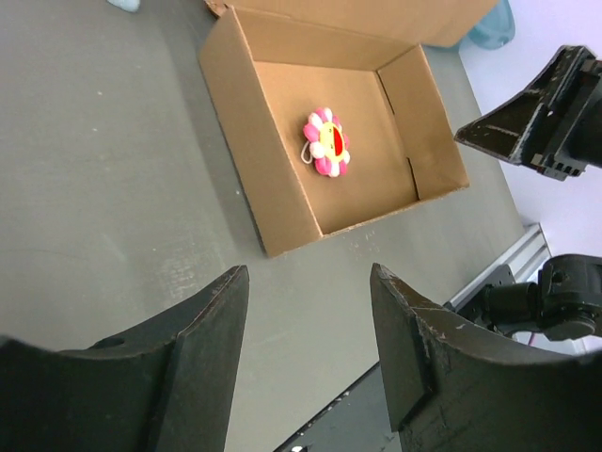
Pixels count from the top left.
(1) Distance from camera to pixel (389, 145) minus distance to pixel (241, 374): what is it?
[A] 18 centimetres [B] 12 centimetres [C] 8 centimetres [D] 28 centimetres
Solution: A
(2) Tell me the distance from the viewpoint to pixel (245, 117).
[A] 28 centimetres [B] 18 centimetres
Solution: A
(3) Who's farther from the camera here, pixel (398, 39) or pixel (530, 279)?
[A] pixel (398, 39) [B] pixel (530, 279)
Solution: B
(4) What's the camera's distance to pixel (100, 347)?
[A] 7 centimetres [B] 12 centimetres
Solution: A
